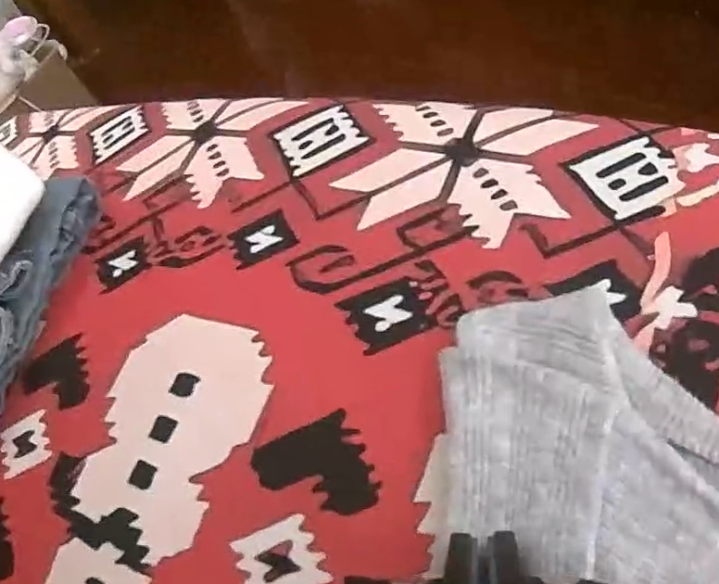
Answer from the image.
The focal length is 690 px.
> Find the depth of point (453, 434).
Relative to the camera, point (453, 434) sits at a depth of 0.180 meters.
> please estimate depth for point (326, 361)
Relative to the camera, point (326, 361) sits at a depth of 0.230 meters.
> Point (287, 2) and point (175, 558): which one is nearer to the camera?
Looking at point (287, 2) and point (175, 558), the camera sits closer to point (175, 558).
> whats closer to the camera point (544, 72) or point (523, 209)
Comparing point (544, 72) with point (523, 209), the nearer to the camera is point (523, 209).
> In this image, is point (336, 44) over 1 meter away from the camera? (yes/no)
Yes
